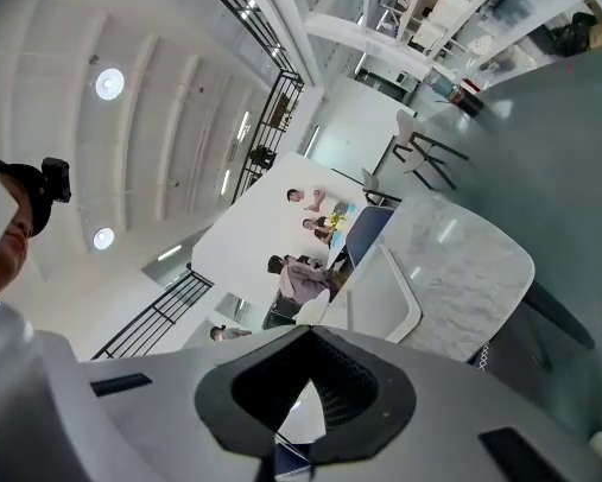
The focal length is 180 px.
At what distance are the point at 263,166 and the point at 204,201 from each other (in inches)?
144.37

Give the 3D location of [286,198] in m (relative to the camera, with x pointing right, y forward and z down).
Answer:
(-0.275, 3.379, -0.805)

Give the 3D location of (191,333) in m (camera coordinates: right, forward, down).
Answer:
(-2.559, 3.599, 2.128)

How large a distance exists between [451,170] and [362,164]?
11.930 ft

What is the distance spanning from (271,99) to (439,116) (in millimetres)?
4090

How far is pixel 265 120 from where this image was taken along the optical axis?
181.66 inches

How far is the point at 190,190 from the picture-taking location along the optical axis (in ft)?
20.30

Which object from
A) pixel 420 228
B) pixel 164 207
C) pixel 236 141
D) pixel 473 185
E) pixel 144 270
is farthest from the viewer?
pixel 236 141

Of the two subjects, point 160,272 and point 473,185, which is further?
point 160,272

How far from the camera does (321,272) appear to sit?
1.82 metres

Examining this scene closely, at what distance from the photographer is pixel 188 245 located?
5.75 m

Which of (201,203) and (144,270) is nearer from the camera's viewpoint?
(144,270)

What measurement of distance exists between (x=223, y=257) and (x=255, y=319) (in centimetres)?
215.1

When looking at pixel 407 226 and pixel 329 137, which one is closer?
pixel 407 226

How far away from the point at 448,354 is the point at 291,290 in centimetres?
167.8

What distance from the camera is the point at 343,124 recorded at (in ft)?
14.86

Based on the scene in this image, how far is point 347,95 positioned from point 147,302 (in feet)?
25.27

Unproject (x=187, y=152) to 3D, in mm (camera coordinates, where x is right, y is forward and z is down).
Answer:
(-3846, 5169, -2948)

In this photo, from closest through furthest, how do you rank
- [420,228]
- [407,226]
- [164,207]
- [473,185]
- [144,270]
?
1. [420,228]
2. [407,226]
3. [473,185]
4. [144,270]
5. [164,207]

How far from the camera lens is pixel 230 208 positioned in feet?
12.49

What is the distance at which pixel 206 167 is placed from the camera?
246.73 inches

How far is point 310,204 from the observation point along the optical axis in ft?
10.79

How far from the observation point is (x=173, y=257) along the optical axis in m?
5.21
